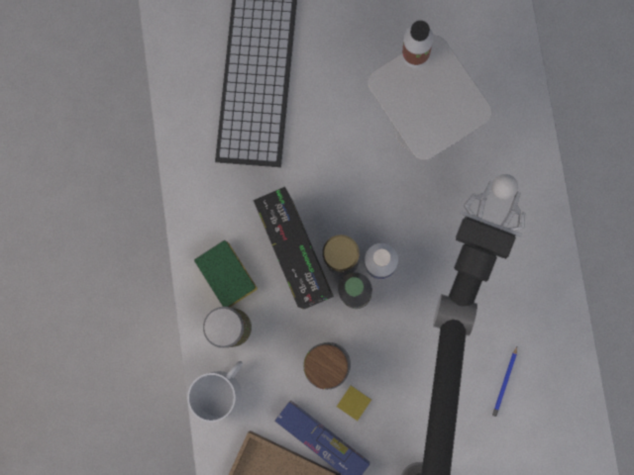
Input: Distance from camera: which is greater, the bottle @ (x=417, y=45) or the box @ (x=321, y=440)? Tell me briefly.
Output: The box is the farther one.
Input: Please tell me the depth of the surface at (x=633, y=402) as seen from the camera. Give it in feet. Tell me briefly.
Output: The camera is 7.8 feet from the surface at (x=633, y=402).
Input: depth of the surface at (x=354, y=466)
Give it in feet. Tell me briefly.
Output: 4.9 feet.
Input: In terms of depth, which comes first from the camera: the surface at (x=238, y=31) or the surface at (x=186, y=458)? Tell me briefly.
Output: The surface at (x=238, y=31) is closer.
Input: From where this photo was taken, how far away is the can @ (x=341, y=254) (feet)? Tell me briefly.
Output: Close to 4.8 feet.
